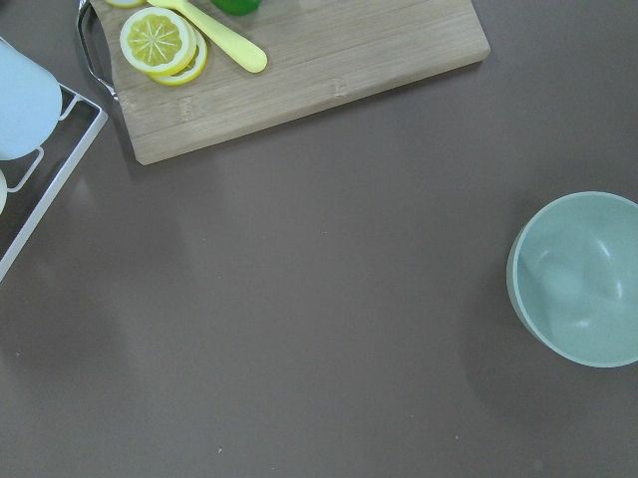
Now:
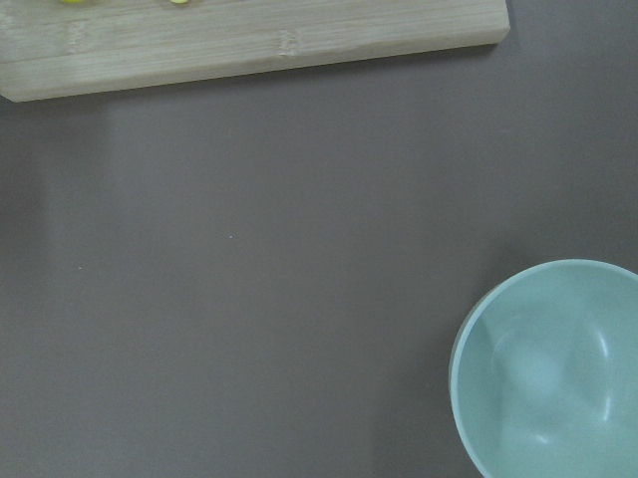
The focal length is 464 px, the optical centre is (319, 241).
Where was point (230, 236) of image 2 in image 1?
[325, 231]
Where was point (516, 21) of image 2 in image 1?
[491, 42]
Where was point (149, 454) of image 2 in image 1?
[300, 405]
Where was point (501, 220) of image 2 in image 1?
[514, 181]
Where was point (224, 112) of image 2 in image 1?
[301, 143]
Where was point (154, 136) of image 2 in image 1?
[253, 171]
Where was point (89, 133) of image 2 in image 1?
[205, 178]
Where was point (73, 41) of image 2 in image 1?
[185, 112]
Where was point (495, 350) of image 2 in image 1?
[532, 273]
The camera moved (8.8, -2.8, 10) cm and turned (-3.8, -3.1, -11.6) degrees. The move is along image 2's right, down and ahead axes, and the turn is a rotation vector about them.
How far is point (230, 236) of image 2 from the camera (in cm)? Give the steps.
In image 1: (325, 231)
Lens distortion: small
Without the rotation = (325, 231) rotated by (3.8, 3.1, 11.6) degrees = (355, 204)
Shift in x = 355 − 230 = 125 px
Pixels from centre = 355 − 319 = 36 px
Depth = (focal length × move right − pixels from centre × move ahead) ÷ shift = (464 × 8.8 − 36 × 10) ÷ 125 = (4083.2 − 360) ÷ 125 = 3723.2 ÷ 125 = 29.8 cm
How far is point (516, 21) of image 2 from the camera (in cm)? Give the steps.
In image 1: (491, 42)
Lens distortion: small
Without the rotation = (491, 42) rotated by (3.8, 3.1, 11.6) degrees = (568, 43)
Shift in x = 568 − 516 = 52 px
Pixels from centre = 568 − 319 = 249 px
Depth = (focal length × move right − pixels from centre × move ahead) ÷ shift = (464 × 8.8 − 249 × 10) ÷ 52 = (4083.2 − 2490) ÷ 52 = 1593.2 ÷ 52 = 30.6 cm
